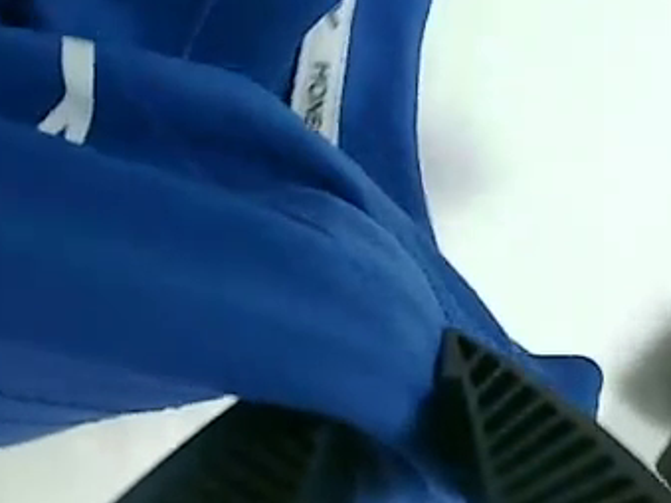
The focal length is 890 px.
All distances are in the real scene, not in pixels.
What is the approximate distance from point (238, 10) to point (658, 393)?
122mm

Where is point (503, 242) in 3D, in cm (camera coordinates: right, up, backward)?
(3.6, 0.2, -18.9)

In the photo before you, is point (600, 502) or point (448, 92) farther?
point (448, 92)

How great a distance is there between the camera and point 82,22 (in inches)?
6.33

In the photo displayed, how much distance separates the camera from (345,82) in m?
0.17

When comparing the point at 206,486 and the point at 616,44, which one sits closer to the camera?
the point at 206,486

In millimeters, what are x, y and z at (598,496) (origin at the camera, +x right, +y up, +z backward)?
(28, -26, -94)

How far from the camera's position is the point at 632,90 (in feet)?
0.60

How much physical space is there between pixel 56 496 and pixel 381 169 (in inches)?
3.90

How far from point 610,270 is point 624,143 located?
0.03m

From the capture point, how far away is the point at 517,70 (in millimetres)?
182

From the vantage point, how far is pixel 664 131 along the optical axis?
18.4cm

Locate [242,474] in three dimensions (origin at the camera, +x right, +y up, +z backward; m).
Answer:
(-0.010, -0.024, -0.102)

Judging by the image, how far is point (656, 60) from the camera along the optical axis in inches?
7.14

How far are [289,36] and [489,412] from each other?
0.08 m

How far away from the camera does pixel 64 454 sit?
0.20 m

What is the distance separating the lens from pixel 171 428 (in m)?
0.20

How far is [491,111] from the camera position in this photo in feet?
0.60

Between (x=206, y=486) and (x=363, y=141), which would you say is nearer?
(x=206, y=486)

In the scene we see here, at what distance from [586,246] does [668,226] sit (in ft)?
0.06
